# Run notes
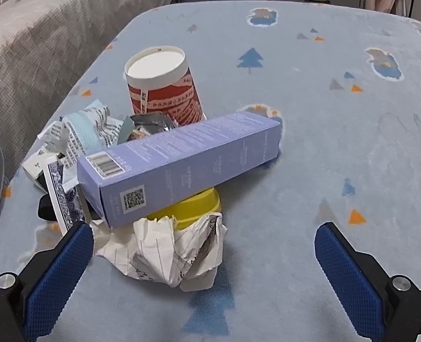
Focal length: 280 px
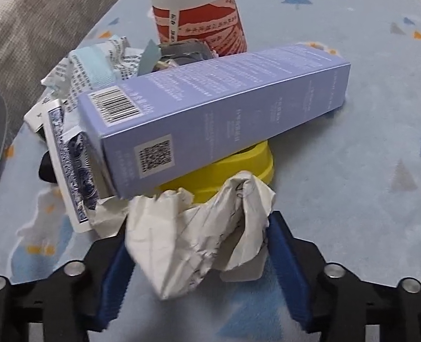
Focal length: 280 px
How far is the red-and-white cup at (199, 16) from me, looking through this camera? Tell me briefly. Approximately 147 millimeters.
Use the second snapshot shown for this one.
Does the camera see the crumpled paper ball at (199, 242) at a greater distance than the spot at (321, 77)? no
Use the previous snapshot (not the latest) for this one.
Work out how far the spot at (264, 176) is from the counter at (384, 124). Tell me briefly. About 149 millimeters apart.
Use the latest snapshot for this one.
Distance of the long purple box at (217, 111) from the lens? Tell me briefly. About 107 millimeters from the camera.
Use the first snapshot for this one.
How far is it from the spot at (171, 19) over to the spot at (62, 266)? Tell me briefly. Just about 496 millimeters.
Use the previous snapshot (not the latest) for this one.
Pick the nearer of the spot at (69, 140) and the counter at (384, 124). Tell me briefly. The closer one is the spot at (69, 140).
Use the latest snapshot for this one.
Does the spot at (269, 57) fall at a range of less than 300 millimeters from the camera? yes
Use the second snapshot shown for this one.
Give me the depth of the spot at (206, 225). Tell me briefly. Its depth is about 94 millimeters.
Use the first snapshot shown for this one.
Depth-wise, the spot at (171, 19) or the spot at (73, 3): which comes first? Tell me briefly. Closer: the spot at (171, 19)
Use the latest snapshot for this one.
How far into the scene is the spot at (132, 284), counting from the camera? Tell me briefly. 140 millimeters.
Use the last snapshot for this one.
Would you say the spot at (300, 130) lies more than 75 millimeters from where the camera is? yes
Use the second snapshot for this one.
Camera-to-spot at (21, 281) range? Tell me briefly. Its depth is about 148 millimeters.
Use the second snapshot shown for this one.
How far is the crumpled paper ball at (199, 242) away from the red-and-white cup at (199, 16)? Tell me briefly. Around 129 millimeters, point to point.
